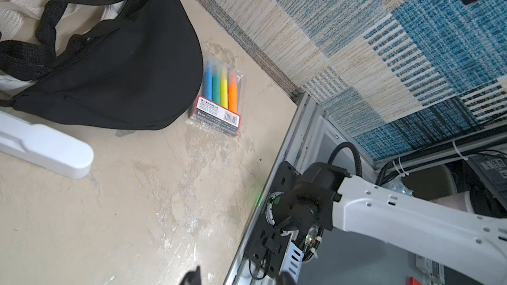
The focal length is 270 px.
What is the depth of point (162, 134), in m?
0.429
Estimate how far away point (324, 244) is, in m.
0.539
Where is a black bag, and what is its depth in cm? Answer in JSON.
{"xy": [124, 78], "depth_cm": 38.3}
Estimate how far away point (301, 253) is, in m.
0.494
